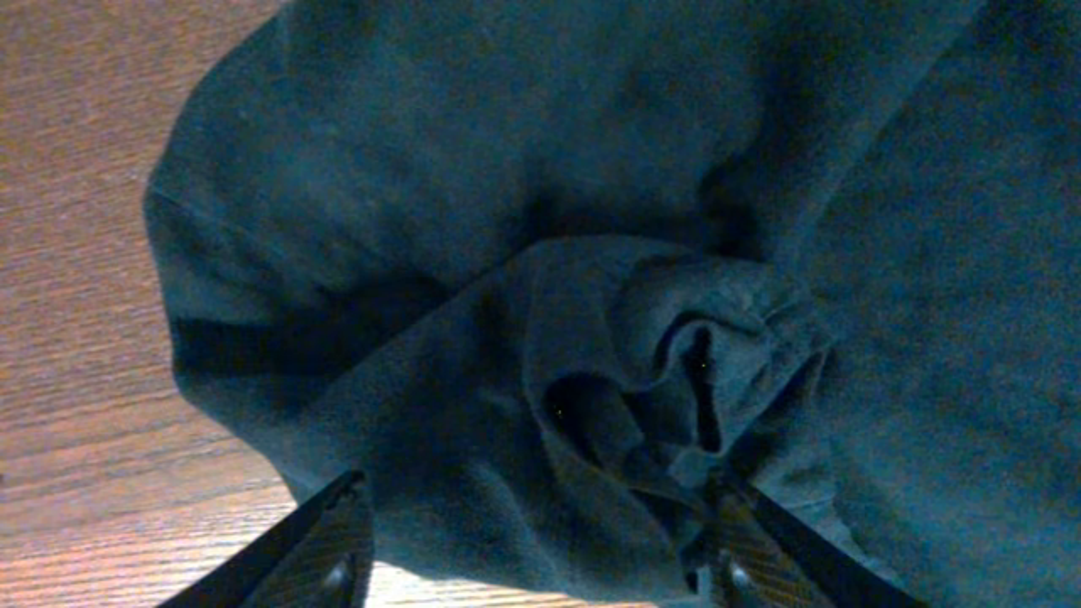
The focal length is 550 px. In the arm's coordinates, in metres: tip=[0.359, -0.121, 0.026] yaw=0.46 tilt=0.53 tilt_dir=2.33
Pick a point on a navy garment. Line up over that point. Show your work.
Navy garment: pixel (576, 238)
Spot straight below the gripper: (540, 495)
Error right in the image ≈ 0.005 m
Error up in the image ≈ 0.048 m
Image right, in the arm's axes = (cos(yaw), sin(yaw)) = (cos(0.46), sin(0.46)) = (0.896, 0.444)
Image up, in the arm's axes = (-sin(yaw), cos(yaw)) = (-0.444, 0.896)
Move = error right × image right + error up × image up = 0.005 × (0.896, 0.444) + 0.048 × (-0.444, 0.896) = (-0.017, 0.045) m
Target = tip + move = (0.359, -0.121) + (-0.017, 0.045) = (0.342, -0.076) m
Distance to move = √((-0.017)² + 0.045²) = 0.048 m
Lined up before moving (within 0.02 m)? 0.048 ≥ 0.02, so no
